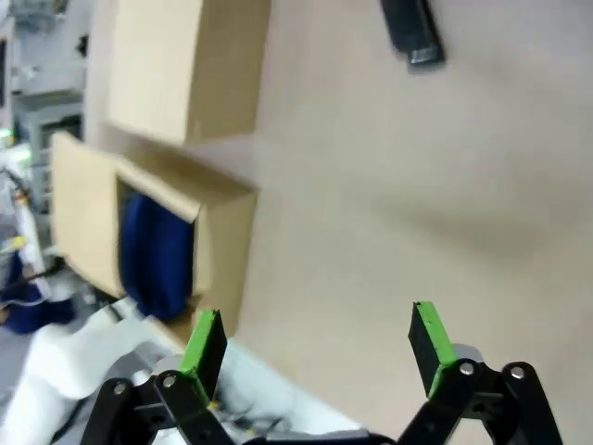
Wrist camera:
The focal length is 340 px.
> Of the pouch located at (156,252) and the stapler located at (411,33), which one is farther from the camera?
The pouch is deeper.
> How far back from the lens is the point at (93,330)?
Around 58.4 cm.
> Can you tell how far the point at (294,193) is from the camera?
Estimated at 35.5 cm.
> How far does the camera sit from the point at (75,286)?
210.3 cm.
> Compare the point at (99,110) with the point at (57,38): which one is closer to the camera?
The point at (99,110) is closer to the camera.
> I need the actual distance from the stapler located at (411,33) to the pouch located at (156,252), not the on-screen one.
40.4 cm or so.
> Would the point at (501,412) be farther from the viewpoint than the point at (237,228)? Reply YES or NO.
NO
> Calculate the distance from the point at (501,412) to the point at (294,193).
roughly 29.9 cm
